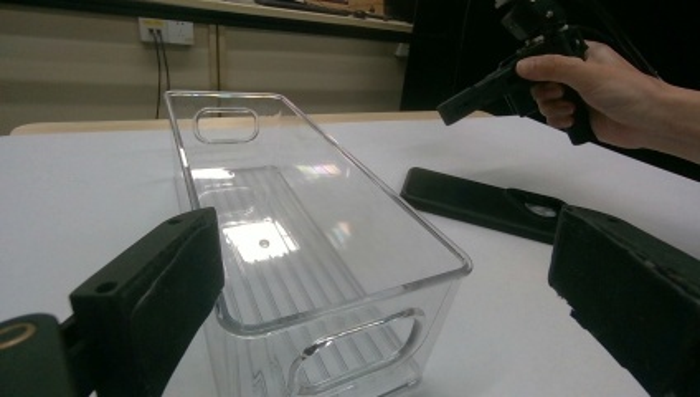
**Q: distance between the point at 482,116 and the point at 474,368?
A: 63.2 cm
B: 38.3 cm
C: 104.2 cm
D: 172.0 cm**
A

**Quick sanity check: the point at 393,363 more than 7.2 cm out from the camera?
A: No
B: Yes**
B

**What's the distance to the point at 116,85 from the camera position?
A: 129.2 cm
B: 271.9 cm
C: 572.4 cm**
A

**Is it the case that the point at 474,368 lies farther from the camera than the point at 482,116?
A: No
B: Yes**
A

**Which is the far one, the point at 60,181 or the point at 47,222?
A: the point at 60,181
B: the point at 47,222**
A

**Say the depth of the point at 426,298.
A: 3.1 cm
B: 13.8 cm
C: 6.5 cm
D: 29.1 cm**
B

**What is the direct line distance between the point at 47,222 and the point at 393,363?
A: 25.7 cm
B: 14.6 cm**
A

